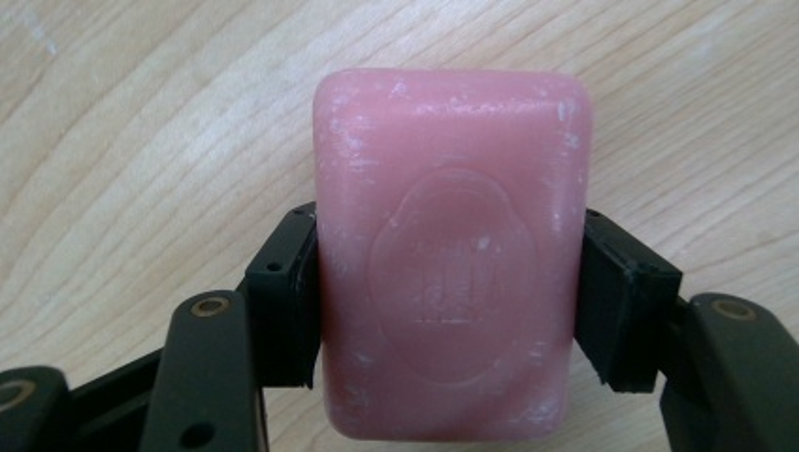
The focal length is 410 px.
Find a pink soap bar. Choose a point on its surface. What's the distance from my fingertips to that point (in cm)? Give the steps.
Where the fingertips would meet: at (434, 253), depth ≈ 11.4 cm
Pink soap bar: at (451, 145), depth ≈ 6.9 cm
Ahead = object depth - fingertip depth = 6.9 - 11.4 = -4.5 cm
Right of the fingertips ≈ -0.1 cm
Down from the fingertips ≈ -2.1 cm
Total distance = sqrt(ahead^2 + right^2 + down^2) = sqrt((-4.5)^2 + (-0.1)^2 + (-2.1)^2) = 5.0 cm
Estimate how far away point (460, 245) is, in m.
0.072
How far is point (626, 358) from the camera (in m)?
0.072
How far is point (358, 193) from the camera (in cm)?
7.1
